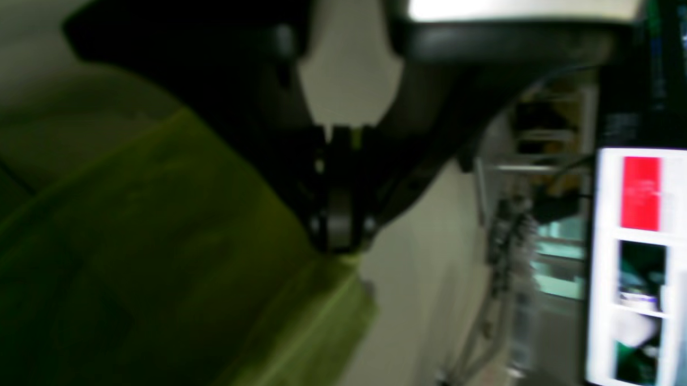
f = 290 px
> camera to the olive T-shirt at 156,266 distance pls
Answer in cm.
14 centimetres
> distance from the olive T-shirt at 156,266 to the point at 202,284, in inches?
1 inch
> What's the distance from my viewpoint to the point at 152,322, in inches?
6 inches
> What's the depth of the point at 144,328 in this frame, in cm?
14 centimetres
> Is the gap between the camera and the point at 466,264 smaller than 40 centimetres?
no
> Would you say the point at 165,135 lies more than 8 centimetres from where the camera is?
yes
